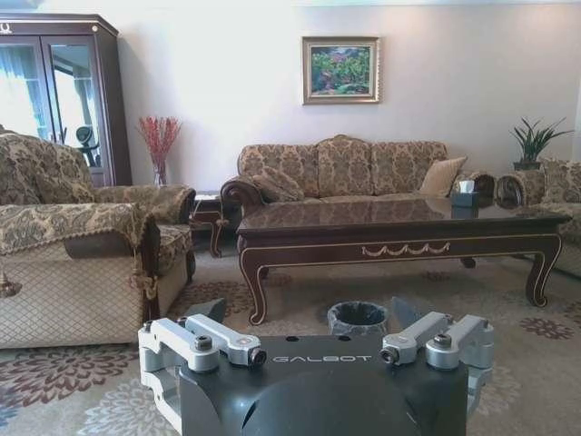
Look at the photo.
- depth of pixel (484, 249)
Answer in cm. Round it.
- around 183 cm
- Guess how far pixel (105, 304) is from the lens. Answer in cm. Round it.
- around 153 cm
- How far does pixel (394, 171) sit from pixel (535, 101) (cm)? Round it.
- around 179 cm
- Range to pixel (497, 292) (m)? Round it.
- around 2.14 m
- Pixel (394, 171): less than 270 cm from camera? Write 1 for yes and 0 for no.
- 0
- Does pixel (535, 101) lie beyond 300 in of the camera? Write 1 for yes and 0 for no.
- 0
